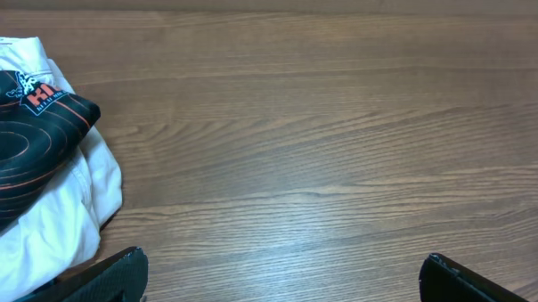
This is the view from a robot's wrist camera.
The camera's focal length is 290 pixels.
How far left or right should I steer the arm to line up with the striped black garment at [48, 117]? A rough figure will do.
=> Something like 23cm to the left.
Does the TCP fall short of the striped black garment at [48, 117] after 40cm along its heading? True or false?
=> False.
